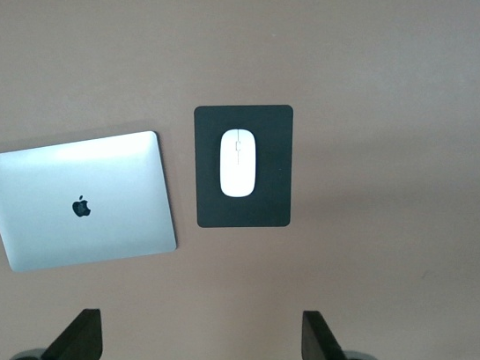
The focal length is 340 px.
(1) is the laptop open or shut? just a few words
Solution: it's shut
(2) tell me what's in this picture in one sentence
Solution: a silver apple laptop sits on a plain tan surface next to a white mouse on a dark mouse pad, with two dark gripper fingers at the bottom edge.
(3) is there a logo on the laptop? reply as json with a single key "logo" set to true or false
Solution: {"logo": true}
(4) In the real world, how wide is the mouse at pixel x=238, y=163, in cm? Just the number.
Solution: 6.0
(5) dist the mouse at pixel x=238, y=163 to the laptop at pixel x=80, y=200, in cm? Just the number.
Solution: 27.9
